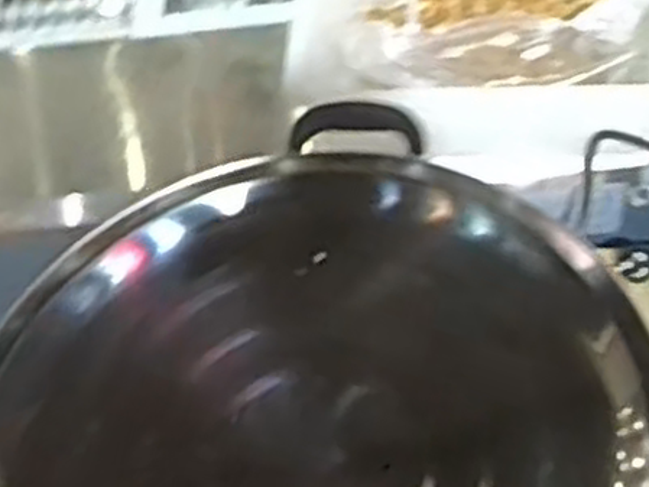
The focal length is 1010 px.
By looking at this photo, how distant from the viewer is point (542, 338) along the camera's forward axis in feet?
2.052

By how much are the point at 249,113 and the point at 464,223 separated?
535 millimetres

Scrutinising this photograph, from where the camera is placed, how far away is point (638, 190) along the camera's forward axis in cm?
90.4

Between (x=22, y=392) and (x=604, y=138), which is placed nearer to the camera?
(x=22, y=392)

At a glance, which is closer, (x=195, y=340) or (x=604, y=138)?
(x=195, y=340)

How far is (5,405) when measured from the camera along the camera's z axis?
2.122 feet

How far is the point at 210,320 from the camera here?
0.679 metres

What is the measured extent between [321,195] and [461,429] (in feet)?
0.619

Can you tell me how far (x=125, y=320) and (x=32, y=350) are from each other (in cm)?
6.0

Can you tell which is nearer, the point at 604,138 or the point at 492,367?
the point at 492,367

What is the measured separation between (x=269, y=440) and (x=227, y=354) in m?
0.064

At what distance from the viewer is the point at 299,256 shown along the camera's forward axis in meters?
0.702

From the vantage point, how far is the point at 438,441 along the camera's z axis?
62.1 cm

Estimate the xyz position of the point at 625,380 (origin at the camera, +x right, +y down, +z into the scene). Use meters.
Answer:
(0.179, 0.082, 0.584)

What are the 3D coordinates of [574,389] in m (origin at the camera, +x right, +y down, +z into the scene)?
(0.152, 0.088, 0.597)

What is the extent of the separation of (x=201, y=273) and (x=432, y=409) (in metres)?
0.177

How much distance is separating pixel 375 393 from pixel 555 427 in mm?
122

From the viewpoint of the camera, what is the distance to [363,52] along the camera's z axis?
32.06 inches

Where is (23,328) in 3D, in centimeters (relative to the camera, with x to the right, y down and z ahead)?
(-19.0, 5.6, 66.8)

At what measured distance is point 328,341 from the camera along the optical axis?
67.7 cm

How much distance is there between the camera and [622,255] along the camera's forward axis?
891 mm
